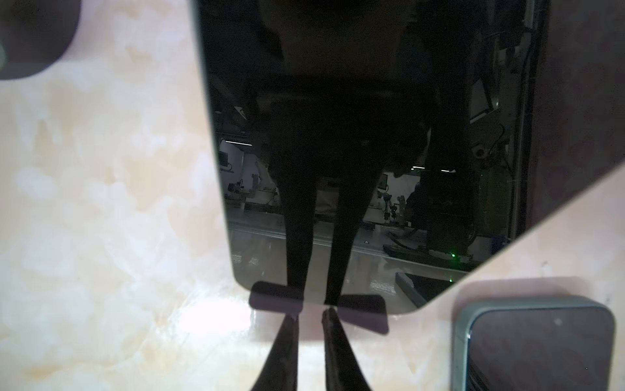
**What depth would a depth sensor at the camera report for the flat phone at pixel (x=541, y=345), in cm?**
10.1 cm.

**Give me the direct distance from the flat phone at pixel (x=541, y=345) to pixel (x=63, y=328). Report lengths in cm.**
22.6 cm.

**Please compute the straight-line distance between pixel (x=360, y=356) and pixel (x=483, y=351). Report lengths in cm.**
5.6 cm.

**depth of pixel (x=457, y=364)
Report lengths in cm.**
10.5 cm.

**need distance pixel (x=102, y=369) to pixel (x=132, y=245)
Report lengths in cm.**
6.1 cm.

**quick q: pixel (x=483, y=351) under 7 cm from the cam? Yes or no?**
No.

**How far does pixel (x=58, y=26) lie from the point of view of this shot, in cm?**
9.5 cm.

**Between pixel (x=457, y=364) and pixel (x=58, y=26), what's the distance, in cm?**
23.1 cm.

